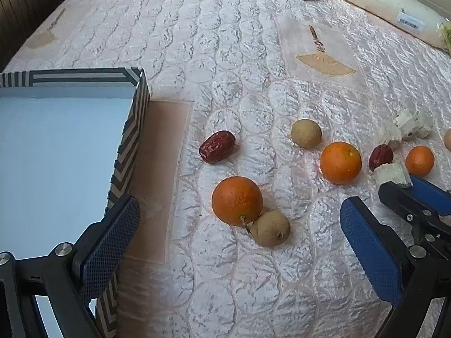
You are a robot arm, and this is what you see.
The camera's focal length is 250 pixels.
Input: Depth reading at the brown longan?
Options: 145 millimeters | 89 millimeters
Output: 145 millimeters
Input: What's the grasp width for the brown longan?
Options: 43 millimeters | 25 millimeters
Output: 25 millimeters
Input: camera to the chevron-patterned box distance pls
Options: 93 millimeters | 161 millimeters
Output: 161 millimeters
